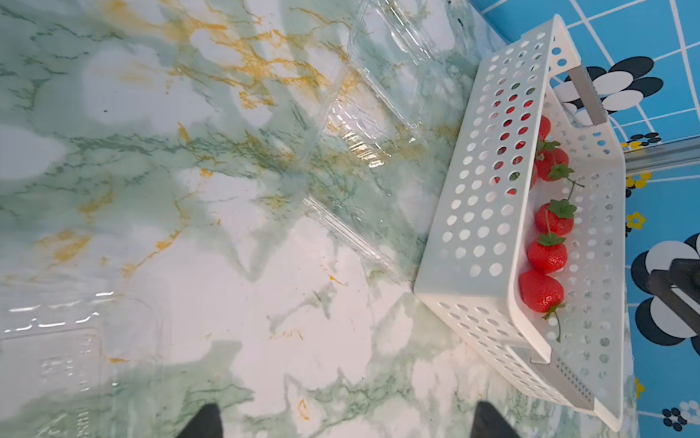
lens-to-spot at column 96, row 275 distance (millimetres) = 168
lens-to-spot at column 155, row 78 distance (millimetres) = 192
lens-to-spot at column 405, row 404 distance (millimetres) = 291
